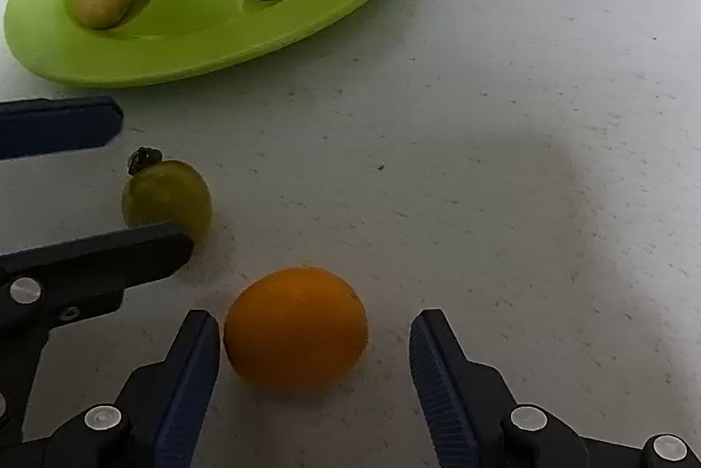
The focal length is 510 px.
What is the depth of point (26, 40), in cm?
20.3
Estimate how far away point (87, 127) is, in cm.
15.1
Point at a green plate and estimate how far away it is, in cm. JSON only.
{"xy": [205, 13], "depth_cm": 21.2}
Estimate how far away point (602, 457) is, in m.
0.067
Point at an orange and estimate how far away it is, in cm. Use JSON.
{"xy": [295, 330], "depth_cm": 11.0}
